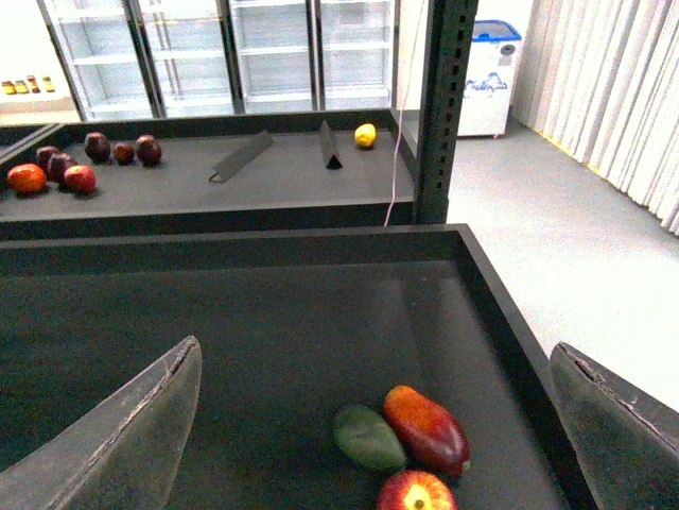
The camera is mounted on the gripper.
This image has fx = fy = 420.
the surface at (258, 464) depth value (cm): 49.7
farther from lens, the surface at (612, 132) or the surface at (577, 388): surface at (612, 132)
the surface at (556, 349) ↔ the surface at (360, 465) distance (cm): 45.2
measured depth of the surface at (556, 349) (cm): 9.7
